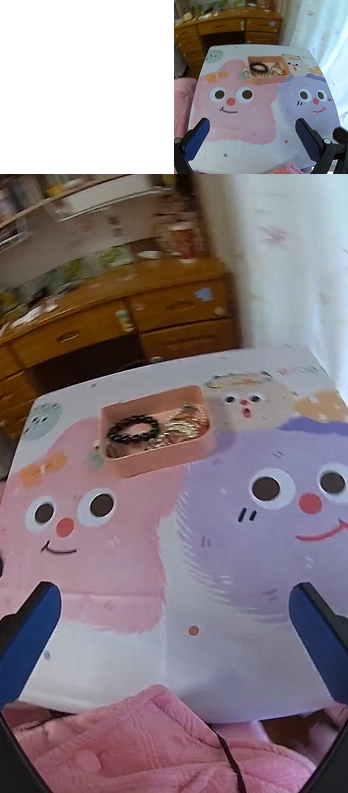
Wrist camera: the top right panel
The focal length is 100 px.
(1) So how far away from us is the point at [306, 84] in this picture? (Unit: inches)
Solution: 18.3 in
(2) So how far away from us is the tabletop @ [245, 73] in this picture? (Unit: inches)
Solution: 18.1 in
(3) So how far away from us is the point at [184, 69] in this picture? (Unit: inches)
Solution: 45.4 in
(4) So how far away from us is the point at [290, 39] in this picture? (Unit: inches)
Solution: 28.6 in
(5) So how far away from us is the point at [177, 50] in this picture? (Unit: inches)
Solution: 36.8 in
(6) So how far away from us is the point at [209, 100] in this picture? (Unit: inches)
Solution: 14.6 in
